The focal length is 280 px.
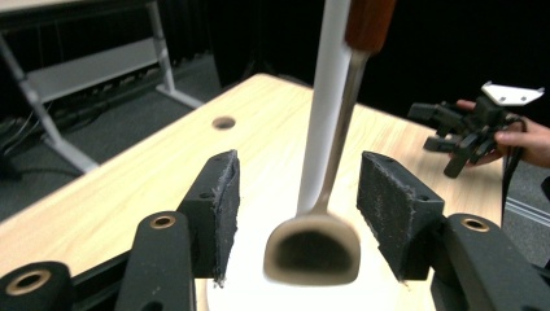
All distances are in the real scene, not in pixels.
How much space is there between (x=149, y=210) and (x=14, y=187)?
1.58m

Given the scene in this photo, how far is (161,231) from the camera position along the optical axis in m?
0.06

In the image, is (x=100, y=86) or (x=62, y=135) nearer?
(x=62, y=135)

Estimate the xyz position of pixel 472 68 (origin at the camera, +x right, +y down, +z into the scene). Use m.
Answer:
(0.757, -0.331, 1.058)

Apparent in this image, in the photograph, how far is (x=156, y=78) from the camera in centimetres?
239.8

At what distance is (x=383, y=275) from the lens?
1.140 ft

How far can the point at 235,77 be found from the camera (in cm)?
186.7

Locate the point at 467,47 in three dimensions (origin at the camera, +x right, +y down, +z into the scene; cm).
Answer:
(72.1, -40.1, 103.5)

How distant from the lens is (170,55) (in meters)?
2.50

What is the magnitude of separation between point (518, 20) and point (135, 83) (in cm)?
240.5

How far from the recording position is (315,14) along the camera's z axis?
139.7cm

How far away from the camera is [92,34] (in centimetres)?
189.5

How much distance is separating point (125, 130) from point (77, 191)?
1.54 metres

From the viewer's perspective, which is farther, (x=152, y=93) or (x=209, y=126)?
(x=152, y=93)

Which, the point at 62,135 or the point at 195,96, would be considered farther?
the point at 195,96

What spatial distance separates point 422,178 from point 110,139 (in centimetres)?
179.1

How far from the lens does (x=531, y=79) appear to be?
971mm
